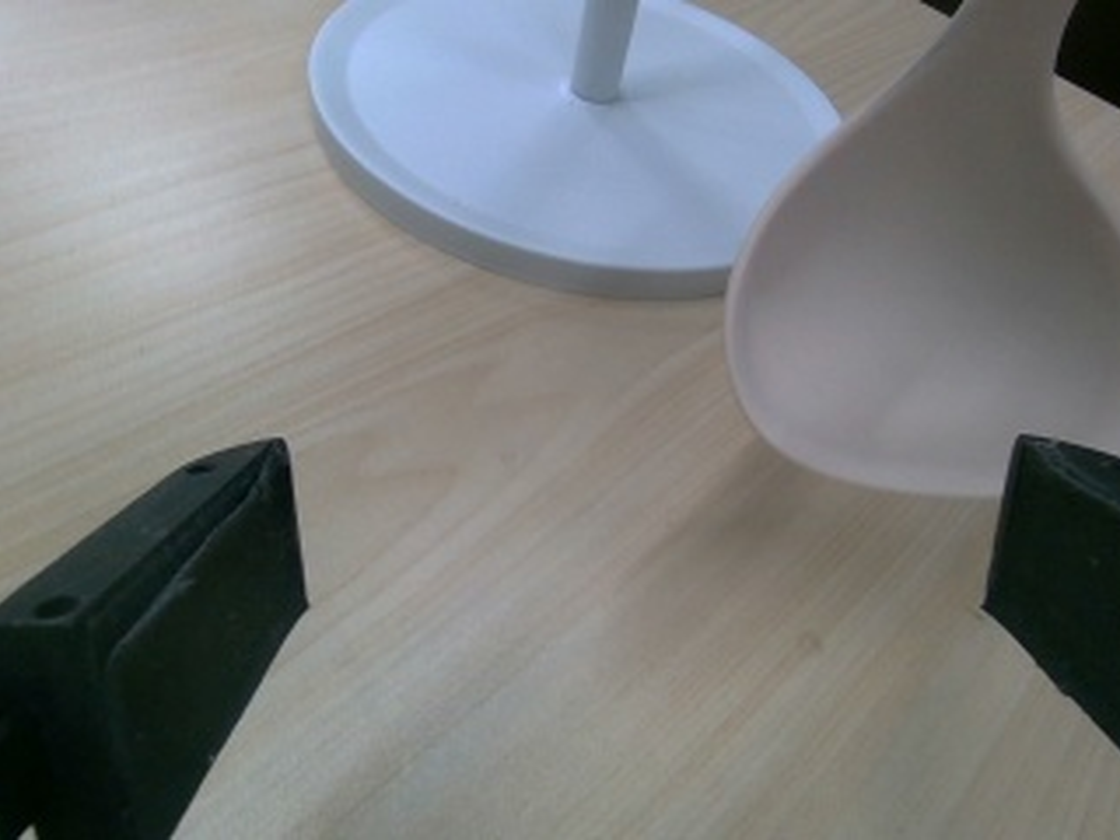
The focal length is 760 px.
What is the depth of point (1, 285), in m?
0.198
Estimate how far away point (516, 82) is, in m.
0.286
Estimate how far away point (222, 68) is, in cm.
27.7
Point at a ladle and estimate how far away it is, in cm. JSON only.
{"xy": [943, 323], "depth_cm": 15.8}
